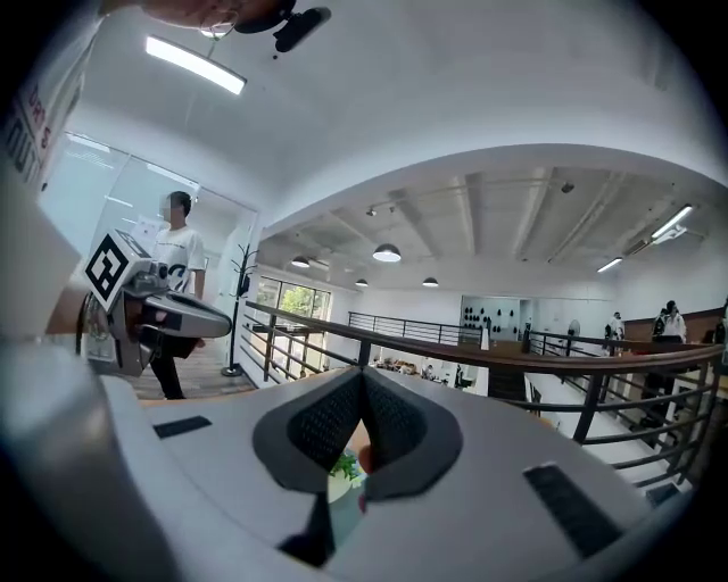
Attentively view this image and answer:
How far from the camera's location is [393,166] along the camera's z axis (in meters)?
1.15

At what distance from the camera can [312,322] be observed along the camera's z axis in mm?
1406

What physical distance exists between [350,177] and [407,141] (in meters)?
0.59

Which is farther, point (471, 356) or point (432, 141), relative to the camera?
point (432, 141)

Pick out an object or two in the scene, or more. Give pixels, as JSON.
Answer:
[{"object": "flower", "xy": [340, 465]}]

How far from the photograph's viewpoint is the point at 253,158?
2.09m

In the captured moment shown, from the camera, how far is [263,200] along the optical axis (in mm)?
2344

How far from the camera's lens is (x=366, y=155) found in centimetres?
138.6

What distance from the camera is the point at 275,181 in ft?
8.17

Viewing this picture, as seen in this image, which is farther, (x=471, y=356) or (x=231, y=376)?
(x=231, y=376)

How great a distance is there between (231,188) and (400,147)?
2.37 m

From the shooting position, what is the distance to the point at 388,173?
116.9cm

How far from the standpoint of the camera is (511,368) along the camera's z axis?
1.940ft

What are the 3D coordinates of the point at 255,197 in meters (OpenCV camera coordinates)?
(-1.713, -1.413, 2.230)

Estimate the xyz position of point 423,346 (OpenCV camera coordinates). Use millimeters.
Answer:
(303, 304, 852)

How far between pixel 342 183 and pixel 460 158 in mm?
1029

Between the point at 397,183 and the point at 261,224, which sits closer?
the point at 397,183

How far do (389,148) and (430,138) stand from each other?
0.37 m
